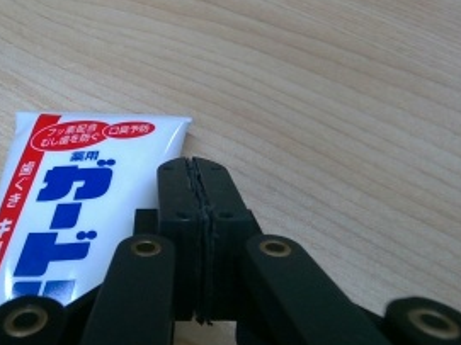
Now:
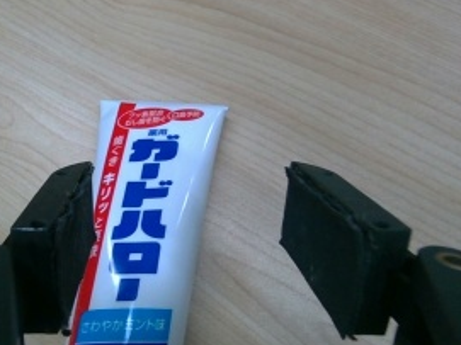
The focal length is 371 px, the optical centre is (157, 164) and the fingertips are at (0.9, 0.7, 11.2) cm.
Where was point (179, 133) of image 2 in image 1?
[116, 157]
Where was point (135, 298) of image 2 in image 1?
out of view
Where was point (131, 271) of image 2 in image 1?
out of view
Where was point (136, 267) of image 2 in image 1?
out of view
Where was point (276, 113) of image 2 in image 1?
[259, 126]
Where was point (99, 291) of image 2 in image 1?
out of view
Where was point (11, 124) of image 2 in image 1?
out of view
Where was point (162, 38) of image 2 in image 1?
[110, 31]
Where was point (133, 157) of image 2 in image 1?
[44, 193]
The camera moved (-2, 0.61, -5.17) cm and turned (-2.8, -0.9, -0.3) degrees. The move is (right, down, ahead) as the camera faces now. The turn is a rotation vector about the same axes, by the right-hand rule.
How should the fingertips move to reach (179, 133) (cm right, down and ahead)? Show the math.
In image 1: (116, 157)
Lens distortion: small
With the camera's turn undone = (116, 157) rotated by (2.8, 0.9, 0.3) degrees = (122, 139)
Disparity in x = 122 - 179 = -57 px
Pixels from centre = 122 - 157 = -35 px
Depth = (focal length * move right - pixels from centre * move ahead) / disparity = (371 * (-2) - (-35) * (-5.17)) / (-57) = (-742 - 180.95) / (-57) = -922.95 / (-57) = 16.2 cm
Right of the camera = (x - centre x) * depth / focal length = (179 - 157) * 16.2 / 371 = 1.0 cm
Down from the camera = (y - centre y) * depth / focal length = (133 - 164) * 16.2 / 371 = -1.4 cm
From the fingertips = (right, down, depth) - fingertips = (1.0, -1.4, 16.2) - (0.9, 0.7, 11.2) = (0.1, -2.1, 5.0) cm
Would the fingertips close on that exact spot? no
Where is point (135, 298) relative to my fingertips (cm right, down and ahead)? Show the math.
In image 1: out of view, so can't triangulate
Depth by eye: about 12.7 cm
Right of the camera = (x - centre x) * depth / focal length = (135 - 157) * 12.7 / 371 = -0.8 cm
Down from the camera = (y - centre y) * depth / focal length = (298 - 164) * 12.7 / 371 = 4.6 cm
From the fingertips = (right, down, depth) - fingertips = (-0.8, 4.6, 12.7) - (0.9, 0.7, 11.2) = (-1.7, 3.9, 1.5) cm
Would the fingertips close on that exact spot? no
